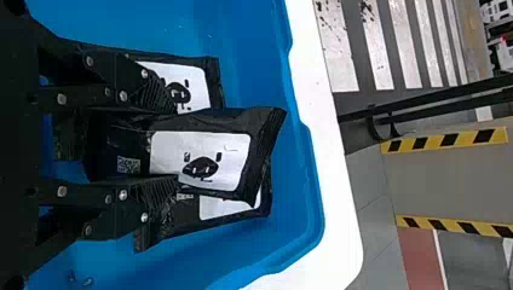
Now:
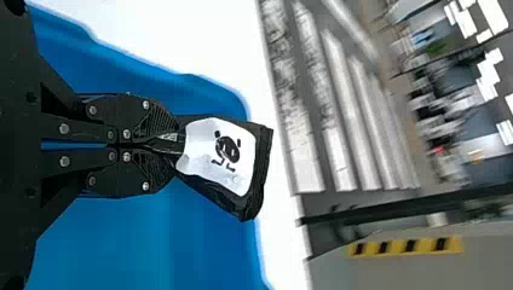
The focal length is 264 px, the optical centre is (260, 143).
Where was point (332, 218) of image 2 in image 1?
[368, 115]
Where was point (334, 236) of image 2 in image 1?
[369, 134]
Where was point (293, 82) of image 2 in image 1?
out of view
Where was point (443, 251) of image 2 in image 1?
[485, 143]
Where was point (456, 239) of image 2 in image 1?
[500, 130]
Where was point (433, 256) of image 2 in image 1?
[474, 148]
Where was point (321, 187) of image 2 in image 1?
[355, 88]
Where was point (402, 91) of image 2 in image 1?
out of view
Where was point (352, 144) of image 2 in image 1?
[393, 39]
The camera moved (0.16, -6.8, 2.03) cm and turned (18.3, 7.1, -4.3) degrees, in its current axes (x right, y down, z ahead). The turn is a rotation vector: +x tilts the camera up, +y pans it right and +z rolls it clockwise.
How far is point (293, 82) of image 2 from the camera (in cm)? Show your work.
Same point in image 1: out of view, so can't triangulate
Depth by eye ≈ 236.7 cm
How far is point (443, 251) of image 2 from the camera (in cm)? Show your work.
Same point in image 1: (485, 143)
Lens distortion: small
Without the rotation = (485, 143) rotated by (-18.3, -7.1, 4.3) degrees = (441, 242)
Parallax in y = 242 - 251 = -9 px, too small to triangulate
Depth by eye ≈ 171.2 cm
